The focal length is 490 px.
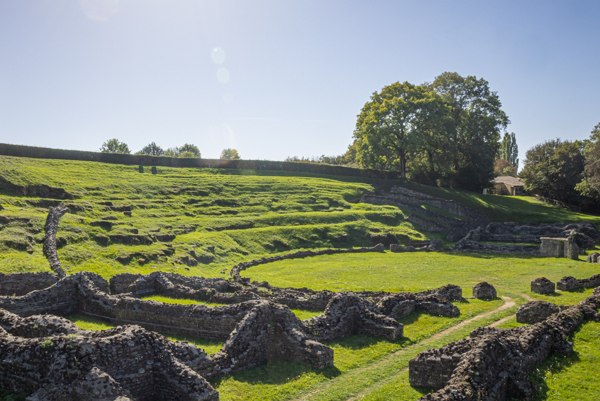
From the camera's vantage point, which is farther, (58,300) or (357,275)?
(357,275)

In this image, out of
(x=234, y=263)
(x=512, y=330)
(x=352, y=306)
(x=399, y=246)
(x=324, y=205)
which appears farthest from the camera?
(x=324, y=205)

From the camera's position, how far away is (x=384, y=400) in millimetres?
14967

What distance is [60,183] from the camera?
59.2 meters

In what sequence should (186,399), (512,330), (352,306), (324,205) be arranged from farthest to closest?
(324,205) → (352,306) → (512,330) → (186,399)

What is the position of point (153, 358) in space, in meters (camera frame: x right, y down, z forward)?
(-4.84, 5.20, 15.17)

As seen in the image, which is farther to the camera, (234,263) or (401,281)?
(234,263)

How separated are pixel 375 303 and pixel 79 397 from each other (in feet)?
57.0

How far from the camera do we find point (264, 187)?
7897cm

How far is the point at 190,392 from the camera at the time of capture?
14.2m

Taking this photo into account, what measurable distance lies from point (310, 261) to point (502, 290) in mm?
20257

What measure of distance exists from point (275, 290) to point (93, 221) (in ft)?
86.5

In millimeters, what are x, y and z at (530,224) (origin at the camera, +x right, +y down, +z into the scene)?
(32141, 3911, 71514)

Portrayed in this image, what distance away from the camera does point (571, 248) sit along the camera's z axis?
51.5 meters

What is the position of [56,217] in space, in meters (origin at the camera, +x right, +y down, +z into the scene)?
(-23.77, 1.75, 46.03)

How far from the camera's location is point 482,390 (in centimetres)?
1347

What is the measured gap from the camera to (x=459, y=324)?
24.9 meters

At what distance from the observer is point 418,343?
21855mm

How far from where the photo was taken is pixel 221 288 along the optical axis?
3084cm

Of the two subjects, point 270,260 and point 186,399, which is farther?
point 270,260

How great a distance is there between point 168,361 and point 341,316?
9728 mm

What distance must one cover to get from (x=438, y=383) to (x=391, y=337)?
6312 mm

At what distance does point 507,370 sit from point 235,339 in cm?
942
